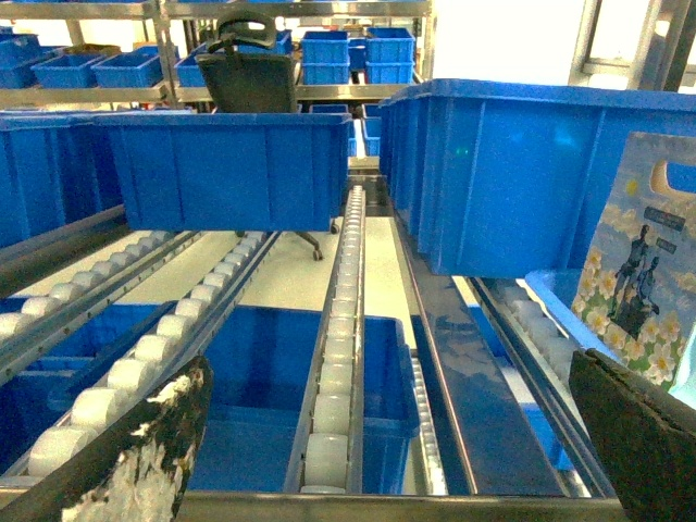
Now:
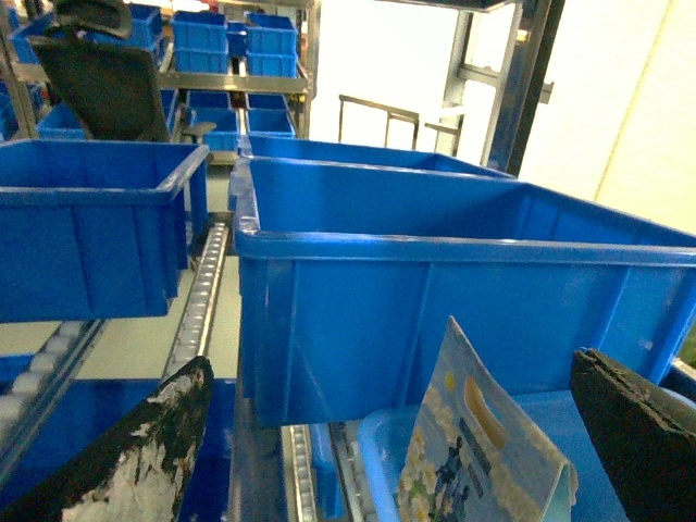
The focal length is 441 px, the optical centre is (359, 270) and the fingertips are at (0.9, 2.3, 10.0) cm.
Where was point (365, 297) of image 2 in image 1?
[539, 143]
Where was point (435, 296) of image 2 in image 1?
[604, 147]
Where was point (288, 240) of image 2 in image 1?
[471, 82]
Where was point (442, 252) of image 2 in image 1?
[614, 99]
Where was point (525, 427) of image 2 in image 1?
out of view
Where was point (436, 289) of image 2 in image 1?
[606, 139]
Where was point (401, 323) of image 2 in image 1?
[570, 174]
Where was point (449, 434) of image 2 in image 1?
[632, 232]
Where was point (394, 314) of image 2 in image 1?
[564, 164]
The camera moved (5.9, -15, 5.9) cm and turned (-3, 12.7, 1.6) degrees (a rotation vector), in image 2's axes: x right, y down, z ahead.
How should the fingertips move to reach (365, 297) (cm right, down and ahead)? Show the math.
Match in image 1: (539, 143)
Lens distortion: small
Corrected for the turn = (539, 143) rotated by (3, -12.7, -1.6) degrees = (431, 123)
Shift in y = 123 - 297 = -174 px
Pixels from centre = 123 - 270 = -147 px
Depth = (focal length · move down - pixels from centre · move ahead) / shift = (441 · (-15) - (-147) · 5.9) / (-174) = (-6615 - (-867.3)) / (-174) = -5747.7 / (-174) = 33.0 cm
Right of the camera = (x - centre x) · depth / focal length = (365 - 359) · 33.0 / 441 = 0.4 cm
Down from the camera = (y - centre y) · depth / focal length = (297 - 270) · 33.0 / 441 = 2.0 cm
Offset = (right, down, depth) - fingertips = (0.4, 2.0, 33.0) - (0.9, 2.3, 10.0) = (-0.5, -0.3, 23.0) cm
Is that point where the fingertips would close? no
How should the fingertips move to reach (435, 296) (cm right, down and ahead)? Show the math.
Match in image 1: (604, 147)
Lens distortion: small
Corrected for the turn = (604, 147) rotated by (3, -12.7, -1.6) degrees = (488, 129)
Shift in y = 129 - 296 = -167 px
Pixels from centre = 129 - 270 = -141 px
Depth = (focal length · move down - pixels from centre · move ahead) / shift = (441 · (-15) - (-141) · 5.9) / (-167) = (-6615 - (-831.9)) / (-167) = -5783.1 / (-167) = 34.6 cm
Right of the camera = (x - centre x) · depth / focal length = (435 - 359) · 34.6 / 441 = 6.0 cm
Down from the camera = (y - centre y) · depth / focal length = (296 - 270) · 34.6 / 441 = 2.0 cm
Offset = (right, down, depth) - fingertips = (6.0, 2.0, 34.6) - (0.9, 2.3, 10.0) = (5.1, -0.3, 24.6) cm
Is that point where the fingertips would close? no
